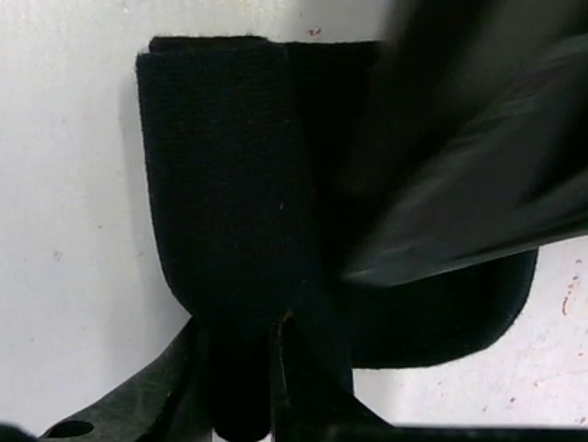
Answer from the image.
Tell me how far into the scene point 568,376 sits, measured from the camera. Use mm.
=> It's roughly 193 mm from the lens.
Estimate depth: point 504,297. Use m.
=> It's 0.163 m away.
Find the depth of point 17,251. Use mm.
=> Close to 141 mm.
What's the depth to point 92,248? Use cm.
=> About 14.5 cm from the camera.
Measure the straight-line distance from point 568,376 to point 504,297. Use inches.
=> Around 2.1 in, point to point.
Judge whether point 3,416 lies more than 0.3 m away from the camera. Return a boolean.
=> False
